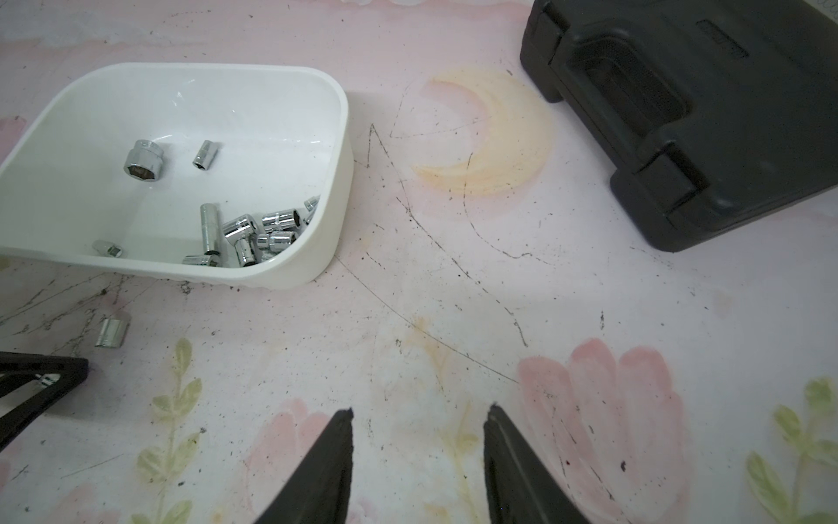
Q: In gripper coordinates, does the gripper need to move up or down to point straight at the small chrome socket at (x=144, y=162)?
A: up
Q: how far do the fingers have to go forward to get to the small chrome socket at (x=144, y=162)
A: approx. 21.0 centimetres
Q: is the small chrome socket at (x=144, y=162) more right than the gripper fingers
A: no
